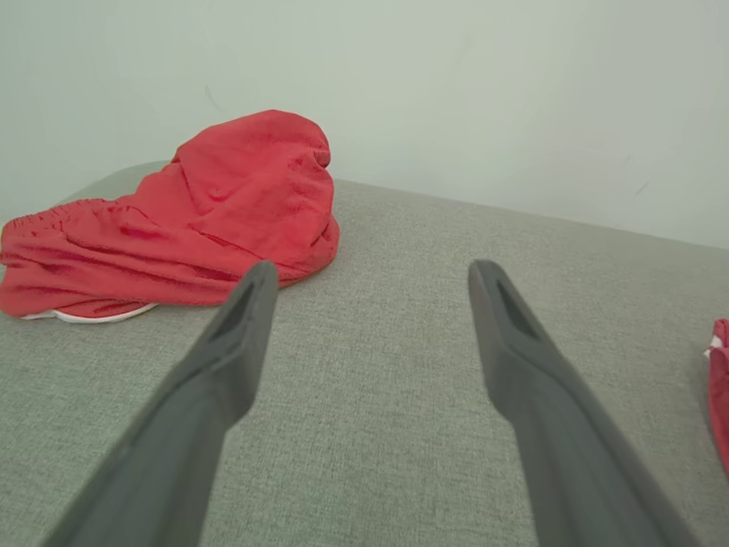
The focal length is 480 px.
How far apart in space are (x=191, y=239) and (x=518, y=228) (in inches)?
11.18

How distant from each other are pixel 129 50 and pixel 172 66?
0.063 metres

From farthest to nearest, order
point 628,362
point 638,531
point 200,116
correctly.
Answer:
point 200,116, point 628,362, point 638,531

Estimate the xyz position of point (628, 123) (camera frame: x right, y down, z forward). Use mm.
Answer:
(329, -187, 581)

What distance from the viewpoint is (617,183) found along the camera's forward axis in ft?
2.025

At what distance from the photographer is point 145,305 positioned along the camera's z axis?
27.6 centimetres

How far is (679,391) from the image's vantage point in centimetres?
26.4

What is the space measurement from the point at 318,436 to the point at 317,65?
511 millimetres

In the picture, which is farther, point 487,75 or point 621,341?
point 487,75

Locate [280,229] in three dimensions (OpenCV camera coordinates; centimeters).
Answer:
(-5.2, -2.8, 30.2)

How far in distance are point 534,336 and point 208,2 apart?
2.135ft

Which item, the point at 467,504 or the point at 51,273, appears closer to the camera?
the point at 467,504

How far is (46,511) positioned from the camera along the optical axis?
0.614ft

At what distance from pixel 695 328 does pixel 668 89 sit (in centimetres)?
38.0

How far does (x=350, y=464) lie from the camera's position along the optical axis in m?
0.213

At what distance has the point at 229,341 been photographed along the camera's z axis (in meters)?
0.084

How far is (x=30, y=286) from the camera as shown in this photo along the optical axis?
263 millimetres

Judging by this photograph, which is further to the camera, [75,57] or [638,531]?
[75,57]

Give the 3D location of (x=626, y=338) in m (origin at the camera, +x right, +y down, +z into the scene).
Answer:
(0.165, 0.041, 0.297)

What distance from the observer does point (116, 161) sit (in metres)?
0.708

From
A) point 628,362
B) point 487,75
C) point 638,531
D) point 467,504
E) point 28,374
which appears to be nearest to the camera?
point 638,531

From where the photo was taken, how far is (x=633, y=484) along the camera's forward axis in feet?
0.200

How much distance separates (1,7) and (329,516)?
0.794 meters
